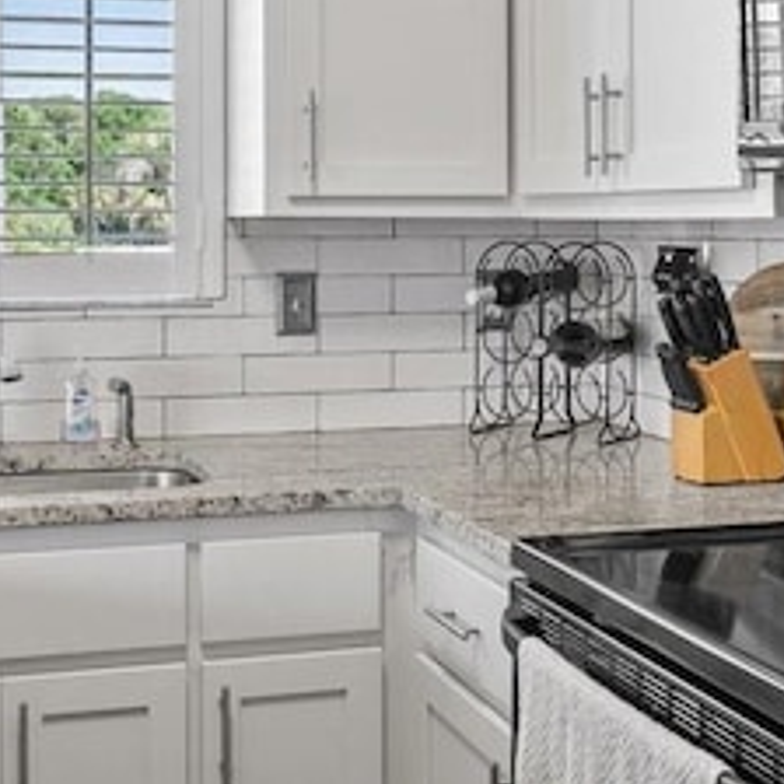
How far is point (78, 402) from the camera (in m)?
3.01
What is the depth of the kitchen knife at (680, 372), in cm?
252.7
